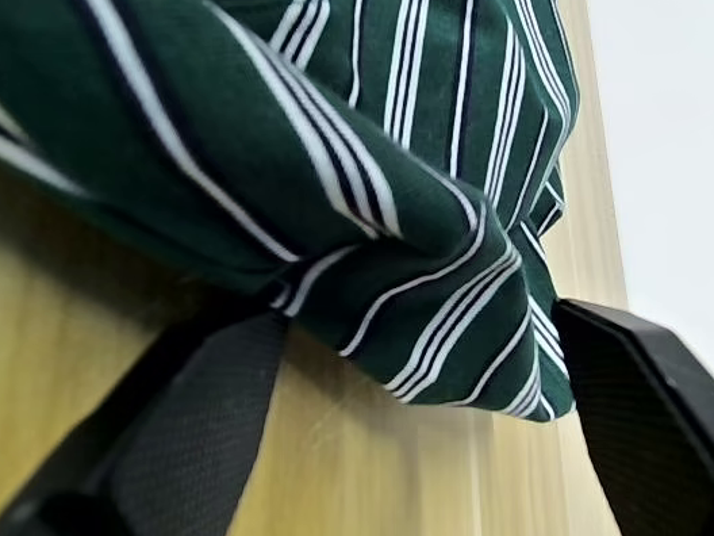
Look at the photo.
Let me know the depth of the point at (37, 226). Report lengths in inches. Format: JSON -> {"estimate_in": 3.1}
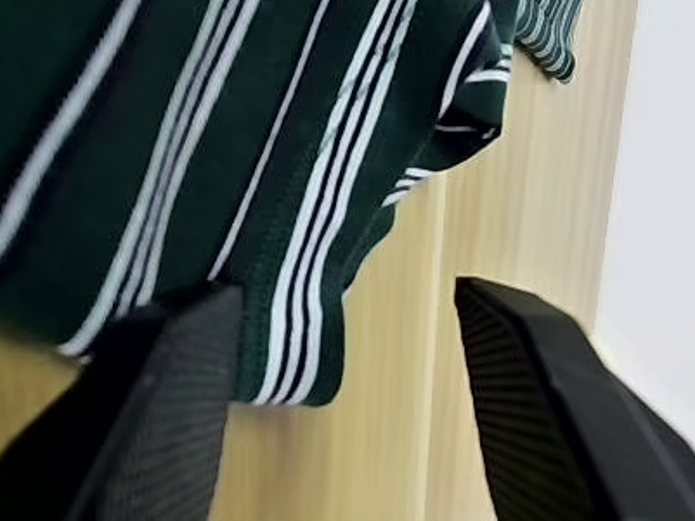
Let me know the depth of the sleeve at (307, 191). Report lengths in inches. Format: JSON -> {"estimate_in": 4.7}
